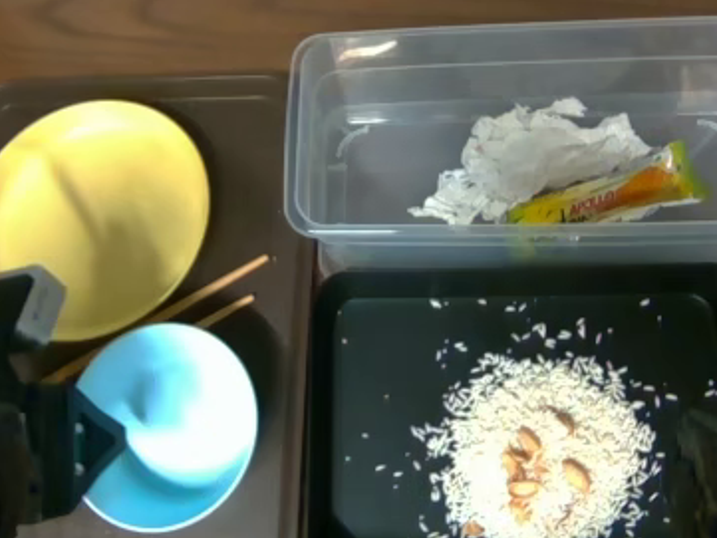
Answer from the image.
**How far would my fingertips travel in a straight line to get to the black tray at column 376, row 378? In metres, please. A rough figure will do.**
Approximately 0.34 metres.

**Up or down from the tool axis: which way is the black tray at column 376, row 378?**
Down.

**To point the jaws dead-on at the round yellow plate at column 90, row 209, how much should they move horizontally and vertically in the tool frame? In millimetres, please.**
Left by 190 millimetres and down by 118 millimetres.

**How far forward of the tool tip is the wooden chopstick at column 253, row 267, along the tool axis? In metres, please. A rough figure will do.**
Approximately 0.33 metres.

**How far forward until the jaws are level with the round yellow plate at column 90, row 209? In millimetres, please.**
Approximately 375 millimetres.

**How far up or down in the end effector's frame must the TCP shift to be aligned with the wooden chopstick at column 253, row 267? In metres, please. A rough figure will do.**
Down by 0.14 metres.

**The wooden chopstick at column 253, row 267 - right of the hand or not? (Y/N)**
N.

